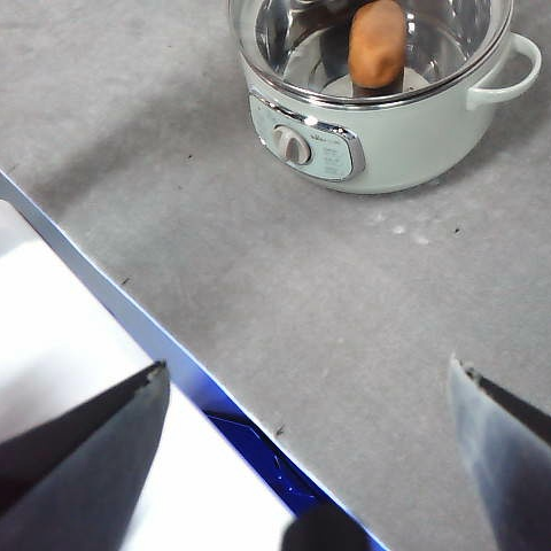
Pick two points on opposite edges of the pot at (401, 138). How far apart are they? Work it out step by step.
True size: about 22.6 cm
Opposite edges: (248, 97), (517, 97)
Size in pixels = 517 - 248 = 269 px
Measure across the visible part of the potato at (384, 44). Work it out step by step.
True size: about 5.0 cm
Opposite edges: (350, 44), (404, 44)
Size in pixels = 404 - 350 = 54 px
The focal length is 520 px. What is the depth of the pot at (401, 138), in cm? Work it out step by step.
Distance from the camera = focal length * true size / size in pixels = 520 * 22.6 / 269 = 43.7 cm
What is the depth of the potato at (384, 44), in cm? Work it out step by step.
Distance from the camera = focal length * true size / size in pixels = 520 * 5.0 / 54 = 48.1 cm
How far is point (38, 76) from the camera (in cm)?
65.8
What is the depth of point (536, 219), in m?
0.486
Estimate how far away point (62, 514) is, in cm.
8.3
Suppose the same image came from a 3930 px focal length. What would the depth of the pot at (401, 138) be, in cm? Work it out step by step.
Distance from the camera = focal length * true size / size in pixels = 3930 * 22.6 / 269 = 330.2 cm
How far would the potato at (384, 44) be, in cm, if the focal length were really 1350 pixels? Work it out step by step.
Distance from the camera = focal length * true size / size in pixels = 1350 * 5.0 / 54 = 125.0 cm
